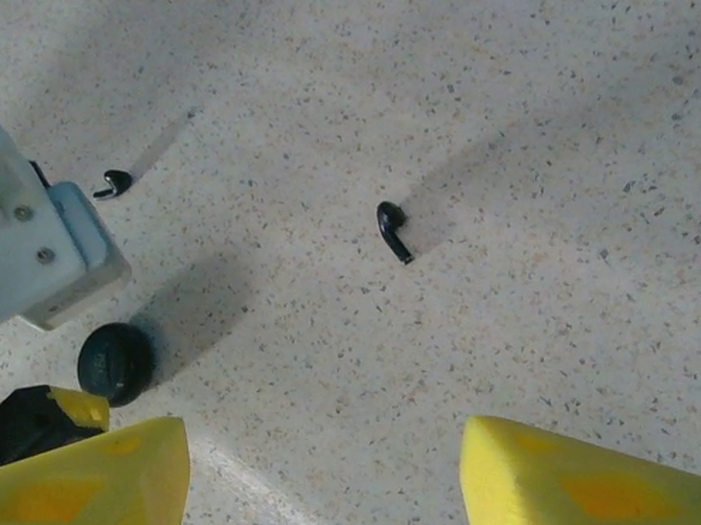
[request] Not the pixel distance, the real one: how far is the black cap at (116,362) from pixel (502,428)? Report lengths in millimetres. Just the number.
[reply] 276
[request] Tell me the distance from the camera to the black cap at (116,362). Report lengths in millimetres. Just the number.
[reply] 311
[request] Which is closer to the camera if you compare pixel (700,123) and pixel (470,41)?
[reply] pixel (700,123)
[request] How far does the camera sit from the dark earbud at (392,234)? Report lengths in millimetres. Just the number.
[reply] 280
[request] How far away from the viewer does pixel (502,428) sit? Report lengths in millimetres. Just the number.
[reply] 85
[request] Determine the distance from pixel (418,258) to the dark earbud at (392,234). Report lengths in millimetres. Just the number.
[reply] 17
